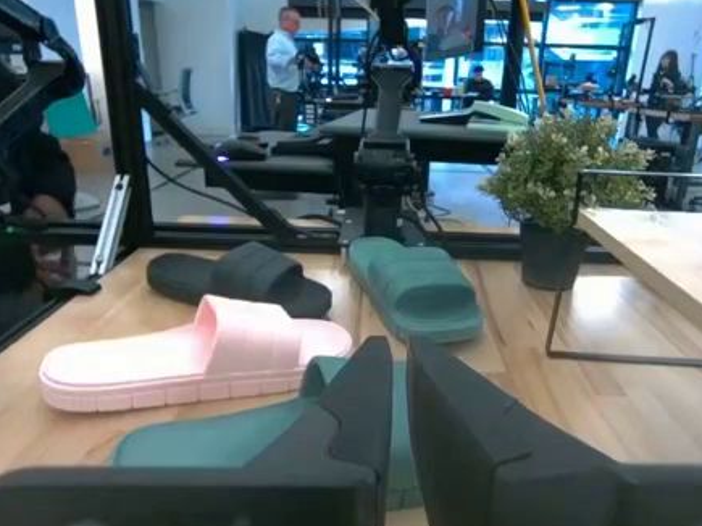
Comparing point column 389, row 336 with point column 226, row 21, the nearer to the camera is point column 389, row 336.
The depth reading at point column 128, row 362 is 435 millimetres.
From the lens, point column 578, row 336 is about 536 millimetres away.
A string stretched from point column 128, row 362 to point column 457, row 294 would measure 304 millimetres.
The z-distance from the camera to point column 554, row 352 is 499 millimetres.
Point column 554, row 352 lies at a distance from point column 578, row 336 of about 54 millimetres.
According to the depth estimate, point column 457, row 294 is 512 millimetres from the camera.
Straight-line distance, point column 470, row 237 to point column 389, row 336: 326 millimetres.
